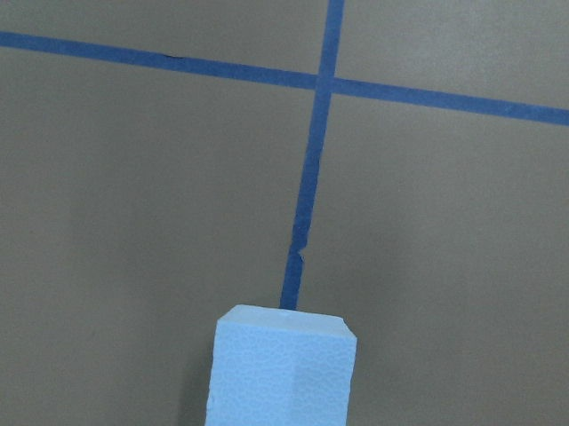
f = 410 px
[request] Point x=457, y=170 is how far from the camera?
[reply] 23.7 cm
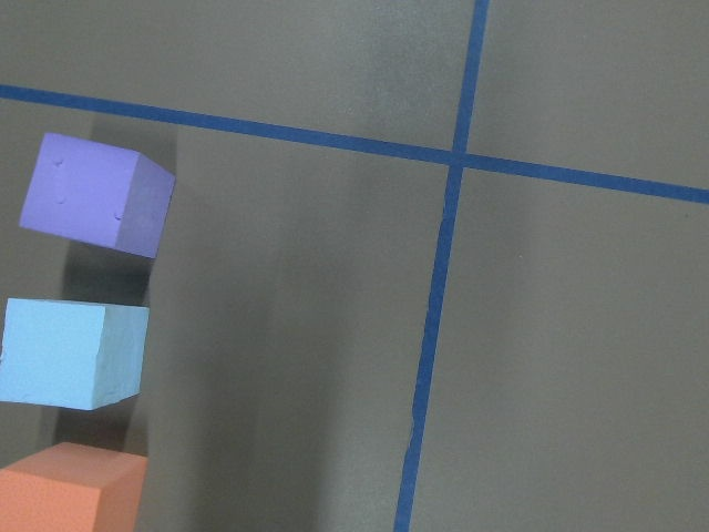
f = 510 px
[request] Point x=519, y=364 is how far from the camera?
[reply] 35.3 cm
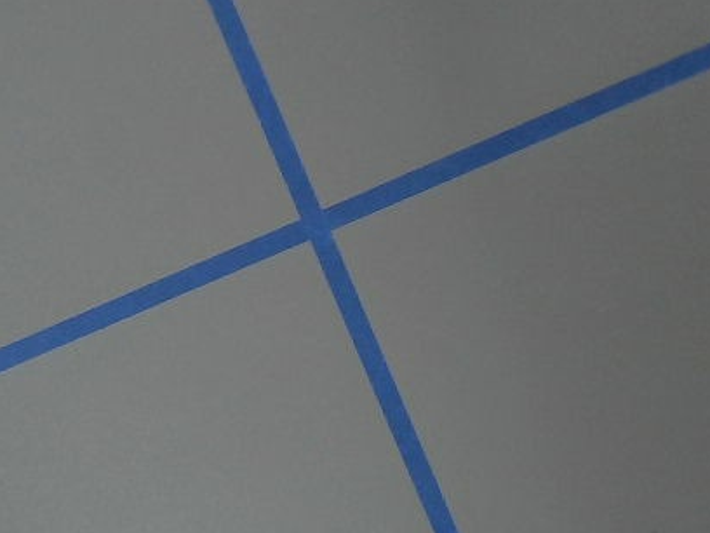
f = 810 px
[request] Point x=632, y=506 is how far from the camera?
[reply] 36.0 cm
